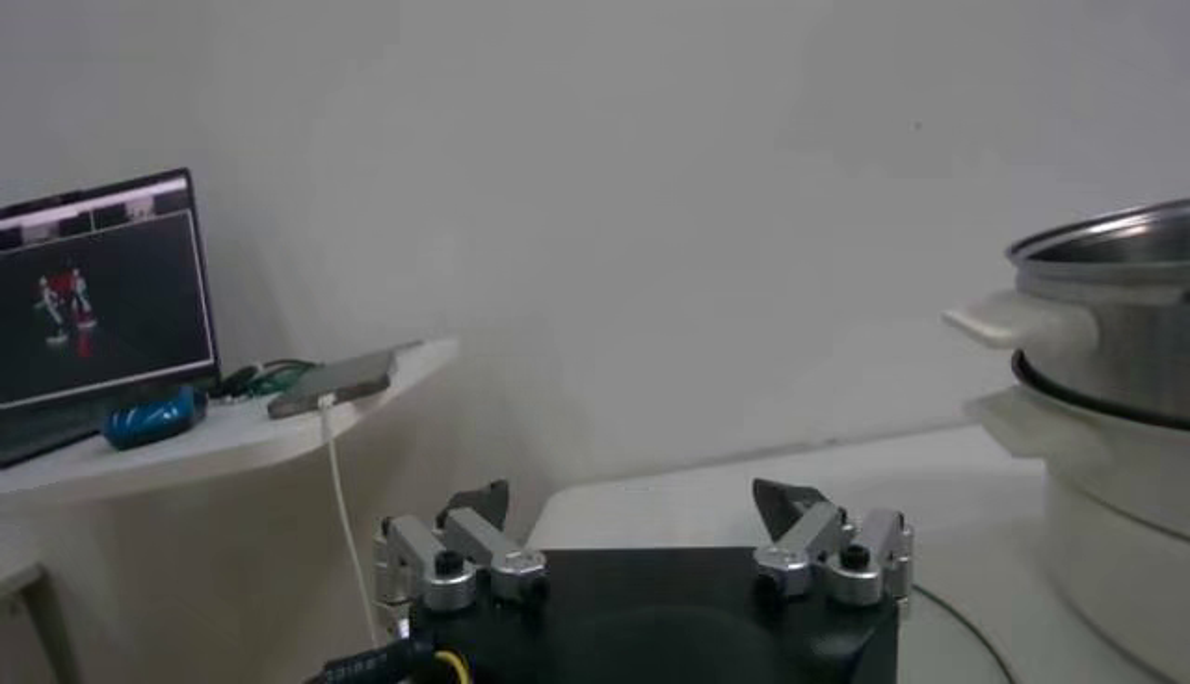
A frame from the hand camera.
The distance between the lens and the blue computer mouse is 42.6 cm.
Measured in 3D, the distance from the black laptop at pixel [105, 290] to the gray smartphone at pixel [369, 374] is 48.9 cm.
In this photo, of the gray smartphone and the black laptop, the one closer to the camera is the gray smartphone.
